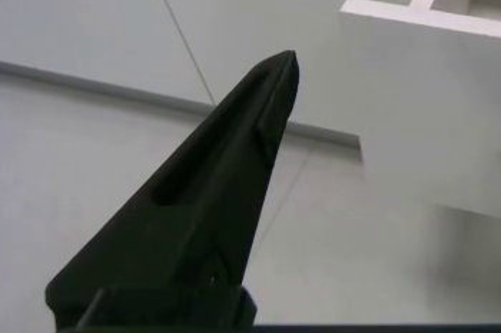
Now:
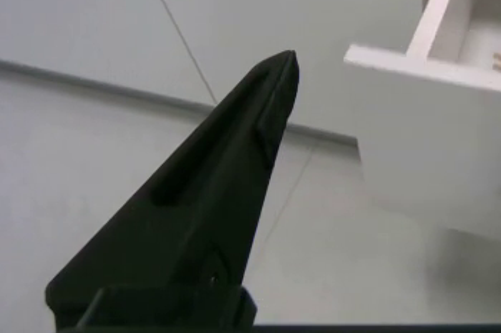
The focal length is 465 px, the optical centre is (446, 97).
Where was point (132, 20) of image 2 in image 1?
[130, 12]
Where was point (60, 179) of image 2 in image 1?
[54, 178]
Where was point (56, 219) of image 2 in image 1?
[47, 217]
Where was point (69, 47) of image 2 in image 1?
[67, 43]
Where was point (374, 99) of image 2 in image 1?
[371, 56]
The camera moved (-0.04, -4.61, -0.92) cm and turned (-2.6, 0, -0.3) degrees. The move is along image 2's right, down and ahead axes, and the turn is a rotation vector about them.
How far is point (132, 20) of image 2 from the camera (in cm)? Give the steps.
Same point in image 1: (130, 12)
Lens distortion: too large to triangulate
Estimated depth ≈ 69.5 cm
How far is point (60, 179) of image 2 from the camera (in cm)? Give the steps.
Same point in image 1: (54, 178)
Lens distortion: too large to triangulate
Estimated depth ≈ 82.4 cm
